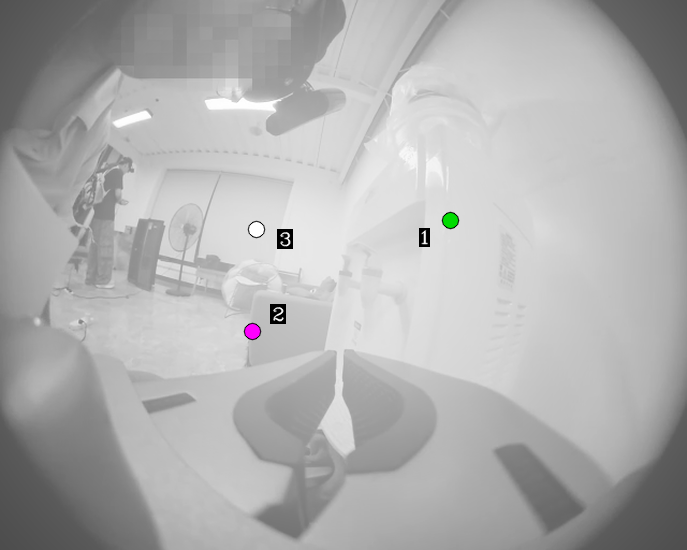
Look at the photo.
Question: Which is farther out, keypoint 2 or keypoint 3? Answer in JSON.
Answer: {"value": "keypoint 3"}

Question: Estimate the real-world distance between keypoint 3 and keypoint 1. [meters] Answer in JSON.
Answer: {"value_m": 3.53}

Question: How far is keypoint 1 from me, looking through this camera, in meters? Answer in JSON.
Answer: {"value_m": 0.11}

